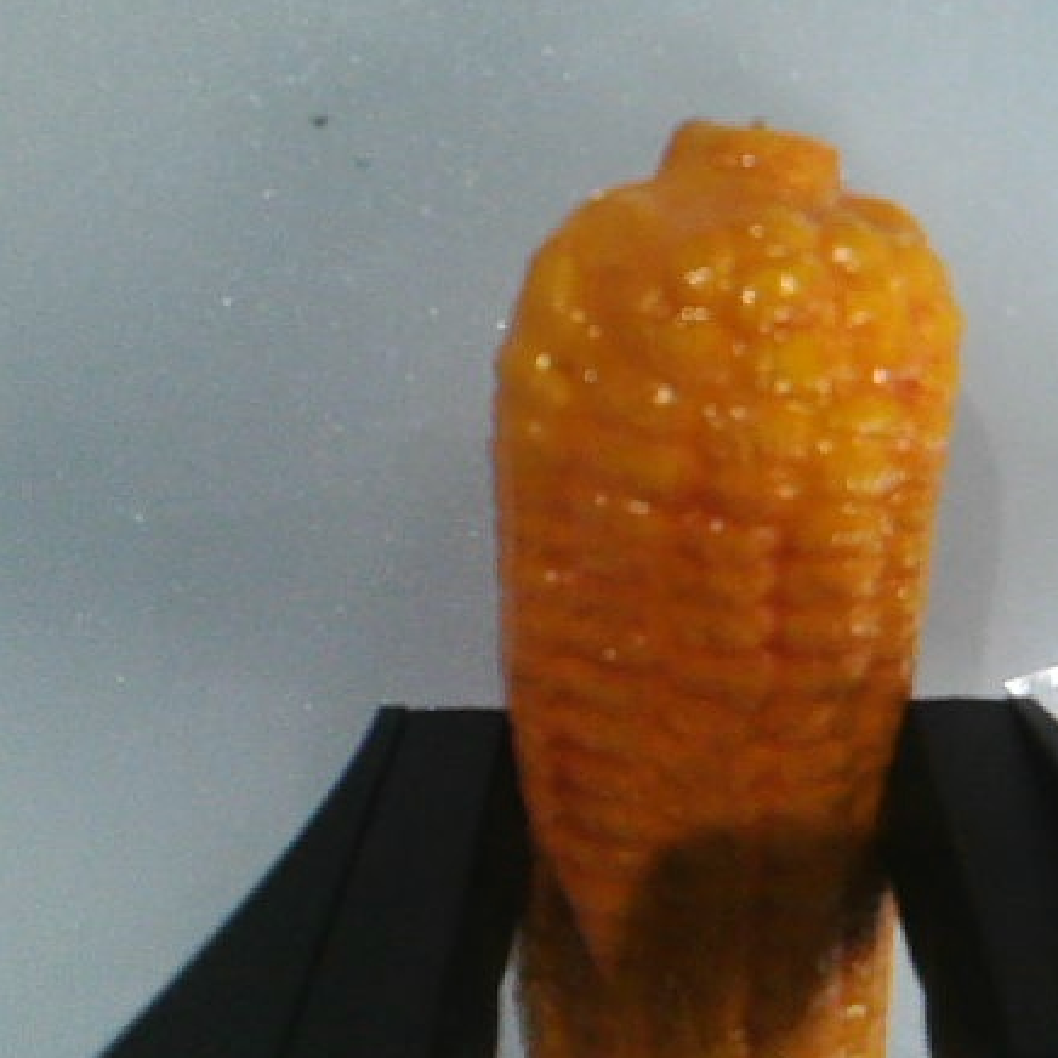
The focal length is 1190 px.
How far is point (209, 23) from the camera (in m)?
0.137
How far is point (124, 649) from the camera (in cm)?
14.8
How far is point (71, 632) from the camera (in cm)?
14.8
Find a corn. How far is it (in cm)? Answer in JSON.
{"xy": [734, 476], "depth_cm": 9.6}
